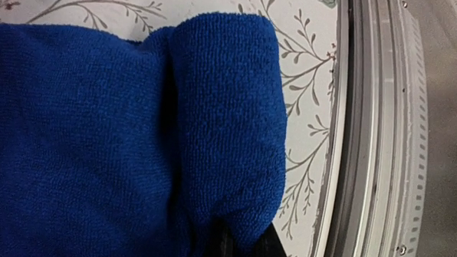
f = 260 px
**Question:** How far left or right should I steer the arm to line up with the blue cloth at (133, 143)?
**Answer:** About 35 millimetres left, I think.

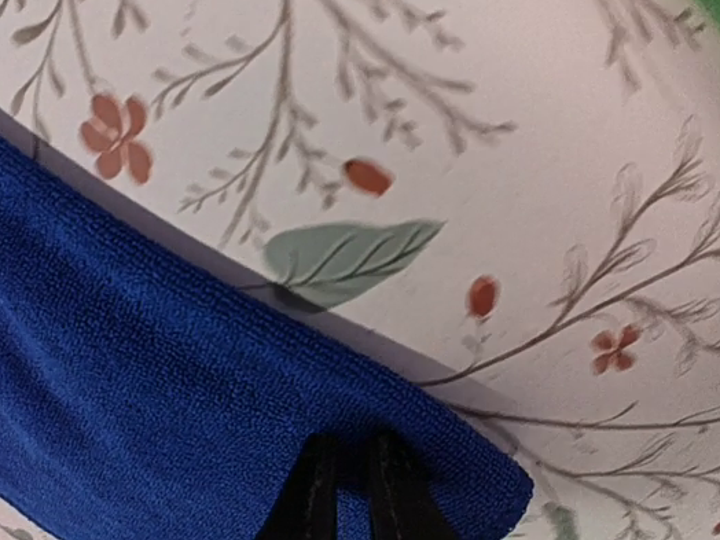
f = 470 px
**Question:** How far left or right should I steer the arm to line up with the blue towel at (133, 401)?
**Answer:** About 51 millimetres left, I think.

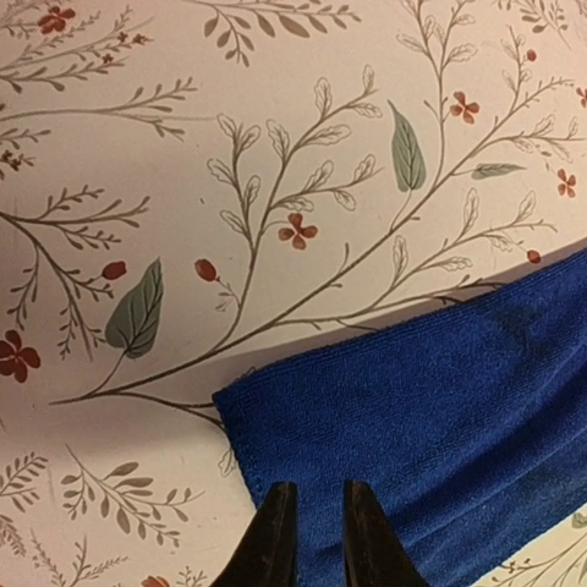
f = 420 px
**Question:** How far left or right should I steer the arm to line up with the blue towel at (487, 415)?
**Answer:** About 67 millimetres right, I think.

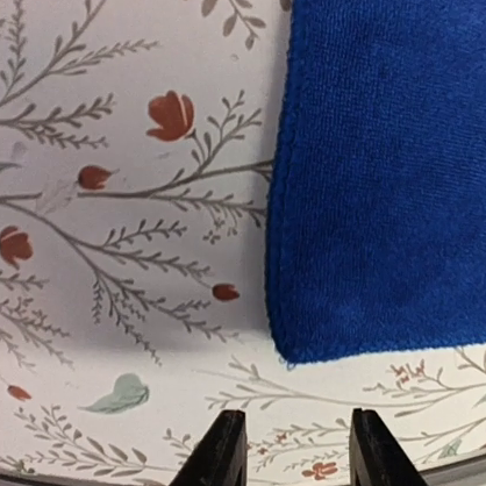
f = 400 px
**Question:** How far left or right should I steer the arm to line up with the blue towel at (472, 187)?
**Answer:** About 53 millimetres right, I think.

